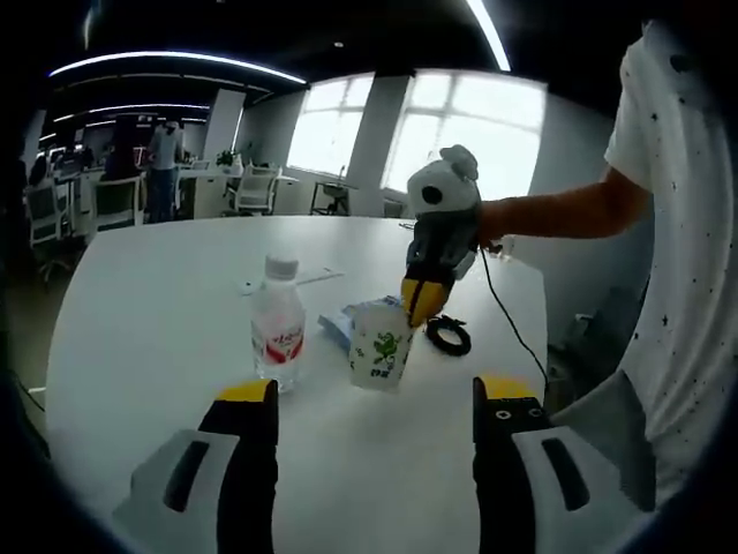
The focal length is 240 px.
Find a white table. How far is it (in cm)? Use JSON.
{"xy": [173, 300], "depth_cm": 33.8}
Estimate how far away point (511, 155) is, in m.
2.00
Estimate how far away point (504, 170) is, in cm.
208.5
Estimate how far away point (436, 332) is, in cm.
46.8
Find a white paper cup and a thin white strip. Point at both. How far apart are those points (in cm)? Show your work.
White paper cup: pixel (381, 344), depth ~ 22.9 cm
Thin white strip: pixel (306, 277), depth ~ 57.5 cm
Offset across the image ~ 18.5 cm
Depth offset = 57.5 - 22.9 = 34.6 cm
Total distance = sqrt(offset across the image**2 + depth offset**2) = sqrt(18.5**2 + 34.6**2) = 39.2 cm
